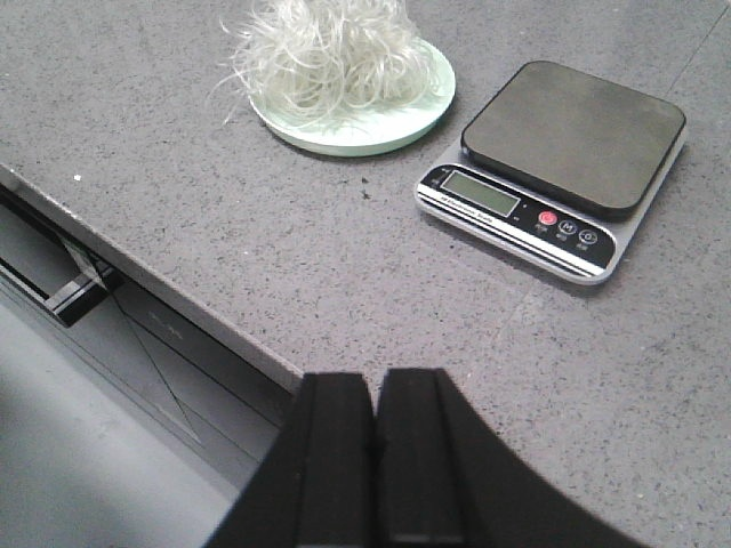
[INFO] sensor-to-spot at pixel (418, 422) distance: 91 millimeters
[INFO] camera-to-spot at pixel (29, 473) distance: 1127 millimeters
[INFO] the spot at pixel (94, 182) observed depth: 448 millimeters
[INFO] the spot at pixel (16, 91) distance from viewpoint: 524 millimeters
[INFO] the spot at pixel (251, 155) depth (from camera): 469 millimeters
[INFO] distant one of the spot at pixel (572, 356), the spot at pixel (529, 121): the spot at pixel (529, 121)
